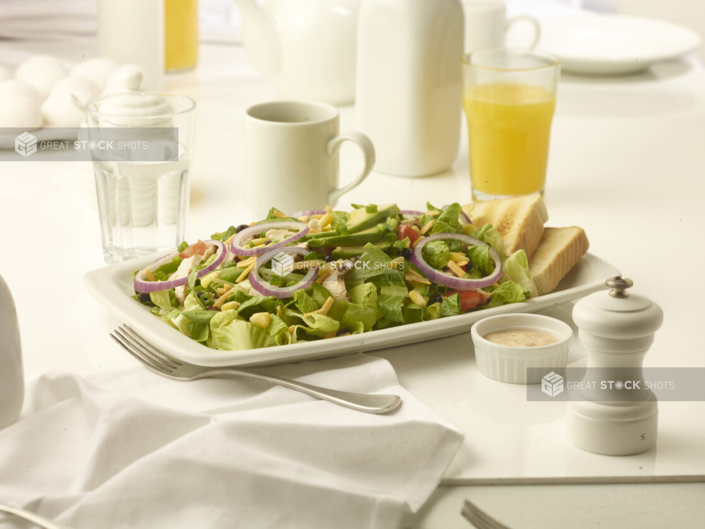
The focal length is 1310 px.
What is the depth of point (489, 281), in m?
0.860
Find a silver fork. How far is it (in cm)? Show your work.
Position in the image: (201, 372)
Edge pixels: (112, 338), (395, 408)
Span in the image = √((395 − 112)² + (408 − 338)²) = 292 px
Physical span ≈ 17.9 cm
Depth = focal length × physical span ÷ span in the image = 1310 × 17.9 ÷ 292 = 80.3 cm
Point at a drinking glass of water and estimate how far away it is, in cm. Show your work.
Position in the image: (141, 169)
Edge pixels: (138, 255), (142, 91)
Span in the image = √((142 − 138)² + (255 − 91)²) = 164 px
Physical span ≈ 12.5 cm
Depth = focal length × physical span ÷ span in the image = 1310 × 12.5 ÷ 164 = 99.8 cm
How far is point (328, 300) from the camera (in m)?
0.826
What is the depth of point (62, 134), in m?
1.224
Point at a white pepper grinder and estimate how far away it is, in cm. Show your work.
Position in the image: (614, 372)
Edge pixels: (611, 454), (618, 276)
Span in the image = √((618 − 611)² + (454 − 276)²) = 178 px
Physical span ≈ 10.0 cm
Depth = focal length × physical span ÷ span in the image = 1310 × 10.0 ÷ 178 = 73.6 cm
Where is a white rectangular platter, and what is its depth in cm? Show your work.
Position in the image: (202, 355)
Edge pixels: (117, 317), (616, 274)
Span in the image = √((616 − 117)² + (317 − 274)²) = 501 px
Physical span ≈ 31.8 cm
Depth = focal length × physical span ÷ span in the image = 1310 × 31.8 ÷ 501 = 83.1 cm
